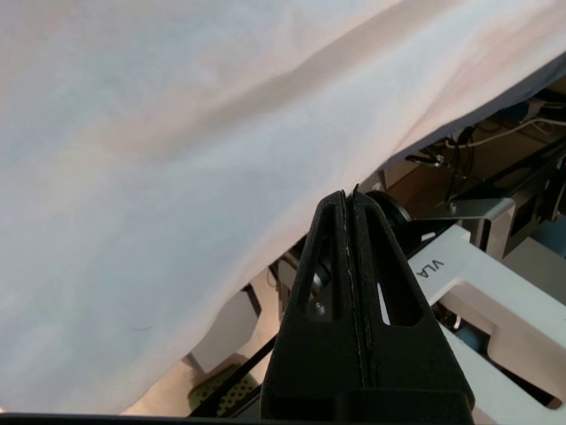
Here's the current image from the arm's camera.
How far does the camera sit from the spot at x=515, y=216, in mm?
518 millimetres
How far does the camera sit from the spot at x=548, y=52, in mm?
274 millimetres
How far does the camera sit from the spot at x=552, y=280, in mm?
948 millimetres
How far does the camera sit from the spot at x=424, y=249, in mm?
444 millimetres
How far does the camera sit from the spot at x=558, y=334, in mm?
340 millimetres
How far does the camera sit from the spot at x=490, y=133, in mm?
1354 millimetres
